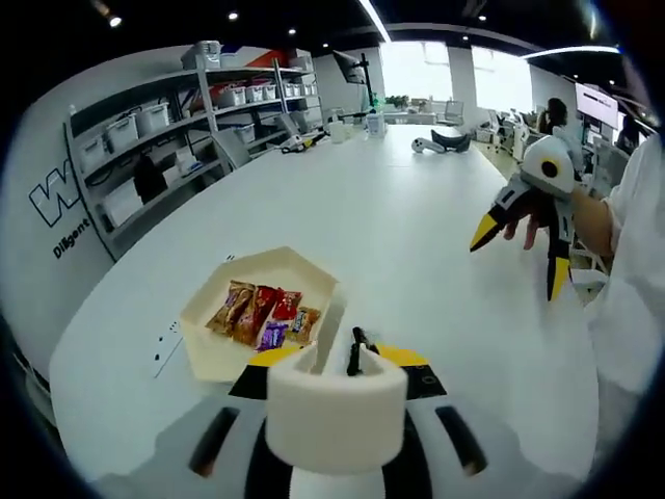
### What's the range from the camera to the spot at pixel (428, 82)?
365.3 cm

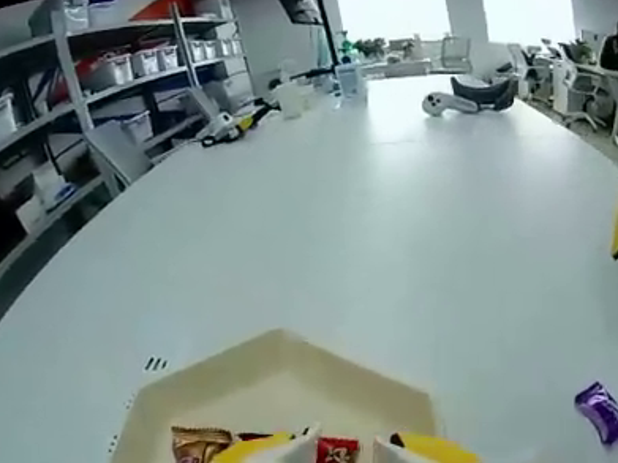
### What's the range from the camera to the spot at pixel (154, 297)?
35.0 cm

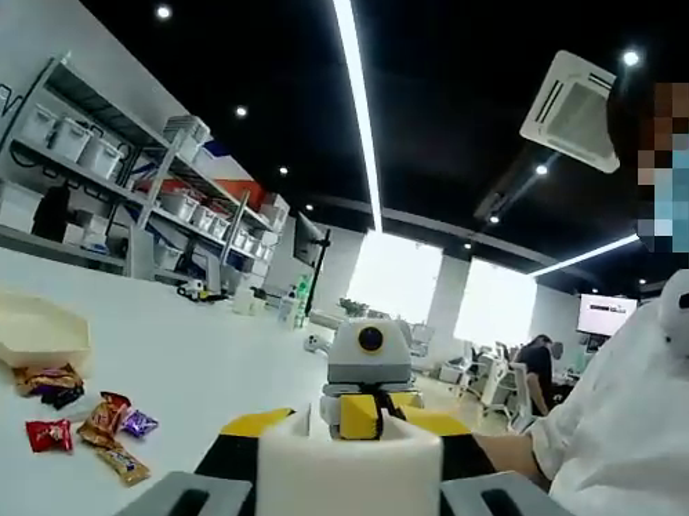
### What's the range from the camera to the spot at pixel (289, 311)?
126.8 cm

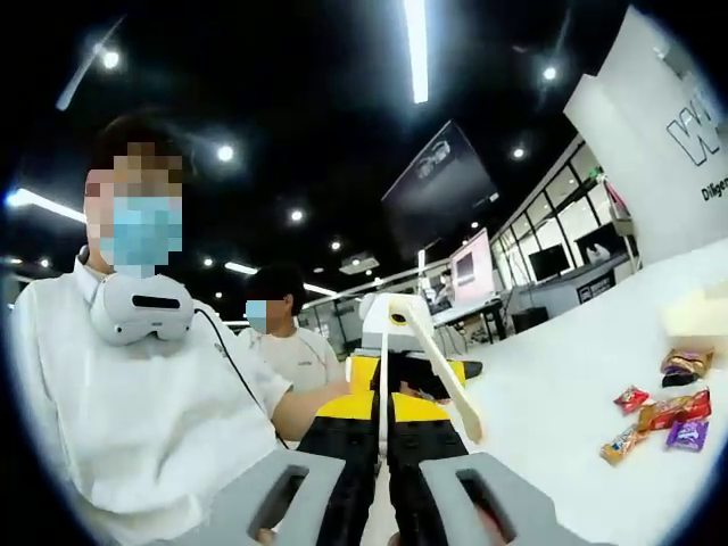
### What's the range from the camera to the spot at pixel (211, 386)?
22.8 cm

